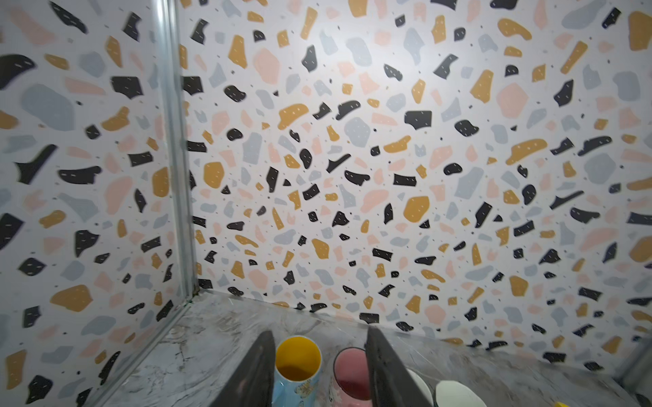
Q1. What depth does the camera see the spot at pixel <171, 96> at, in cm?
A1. Relative to the camera, the spot at pixel <171, 96> sits at a depth of 49.9 centimetres.

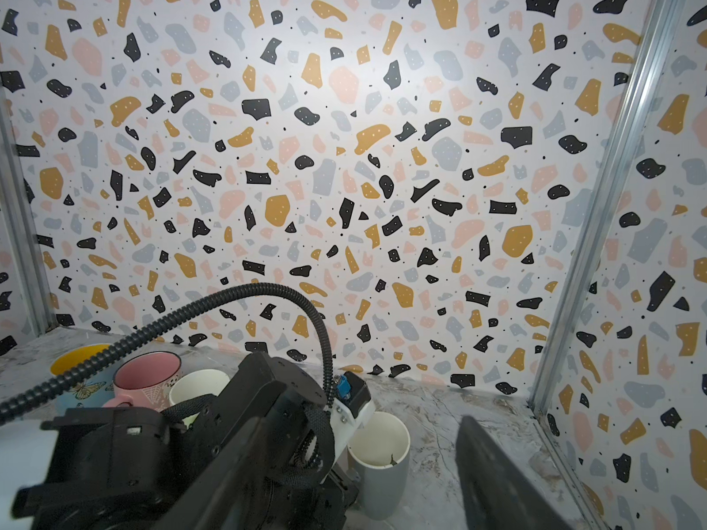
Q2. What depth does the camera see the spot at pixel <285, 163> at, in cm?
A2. Relative to the camera, the spot at pixel <285, 163> sits at a depth of 61.3 centimetres.

